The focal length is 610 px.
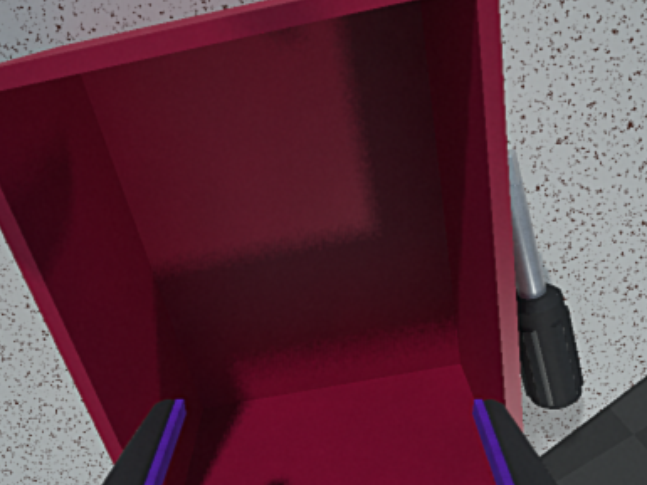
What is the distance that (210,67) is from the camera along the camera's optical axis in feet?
0.623

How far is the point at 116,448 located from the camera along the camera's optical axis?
0.526 ft

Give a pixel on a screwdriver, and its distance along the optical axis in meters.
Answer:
(540, 314), 0.206 meters

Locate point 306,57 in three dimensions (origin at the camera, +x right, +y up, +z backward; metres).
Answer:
(-0.005, 0.055, -0.189)

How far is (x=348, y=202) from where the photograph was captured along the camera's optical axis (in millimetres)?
207

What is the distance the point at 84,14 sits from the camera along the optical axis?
0.186 metres

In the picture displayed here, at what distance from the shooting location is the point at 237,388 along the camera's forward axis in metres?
0.235

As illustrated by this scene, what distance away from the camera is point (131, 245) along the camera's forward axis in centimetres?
20.1

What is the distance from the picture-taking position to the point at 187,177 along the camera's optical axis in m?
0.202

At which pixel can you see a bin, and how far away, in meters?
[274, 245], 0.212 meters

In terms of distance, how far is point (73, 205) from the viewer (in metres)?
0.165

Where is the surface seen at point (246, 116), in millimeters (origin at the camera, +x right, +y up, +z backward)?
(-24, 39, -196)
